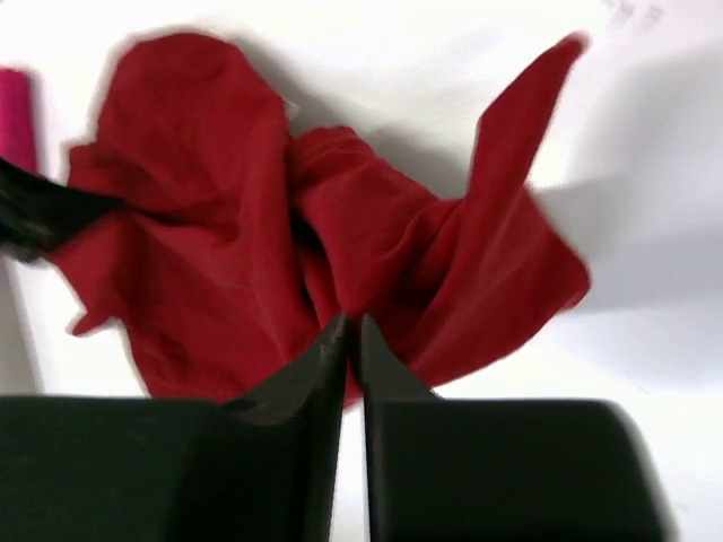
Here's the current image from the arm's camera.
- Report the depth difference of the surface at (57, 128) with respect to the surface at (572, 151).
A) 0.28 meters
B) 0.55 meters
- A) 0.28 meters
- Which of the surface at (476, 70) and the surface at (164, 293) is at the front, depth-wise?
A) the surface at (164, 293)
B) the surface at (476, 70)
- B) the surface at (476, 70)
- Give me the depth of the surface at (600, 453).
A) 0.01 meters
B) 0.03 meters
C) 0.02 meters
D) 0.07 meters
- B) 0.03 meters
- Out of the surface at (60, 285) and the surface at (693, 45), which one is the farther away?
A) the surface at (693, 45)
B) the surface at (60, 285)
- B) the surface at (60, 285)
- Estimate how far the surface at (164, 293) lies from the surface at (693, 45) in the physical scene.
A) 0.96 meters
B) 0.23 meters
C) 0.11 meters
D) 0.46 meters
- D) 0.46 meters
